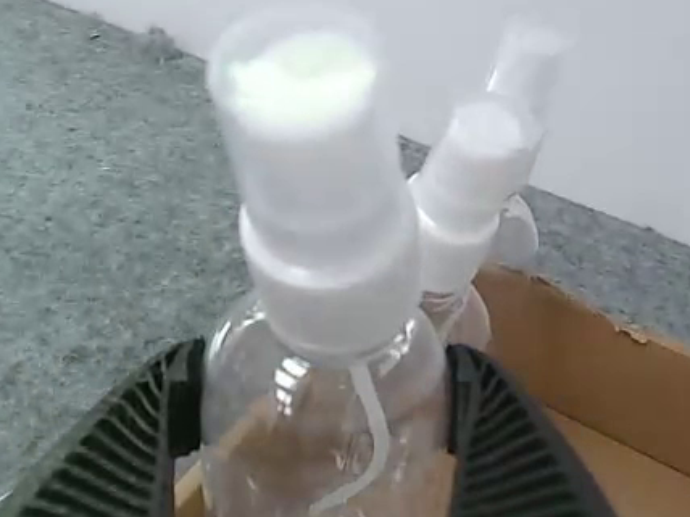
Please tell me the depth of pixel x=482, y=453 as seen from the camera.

Around 0.101 m.

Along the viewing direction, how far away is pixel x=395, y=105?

Around 0.444 m.

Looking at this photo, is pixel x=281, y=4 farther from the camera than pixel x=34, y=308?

Yes.

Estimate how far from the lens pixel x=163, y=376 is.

Around 0.109 m.

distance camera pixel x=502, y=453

Around 0.099 m.

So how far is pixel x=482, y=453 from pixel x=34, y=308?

Around 0.240 m.

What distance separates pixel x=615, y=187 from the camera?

Around 0.400 m.

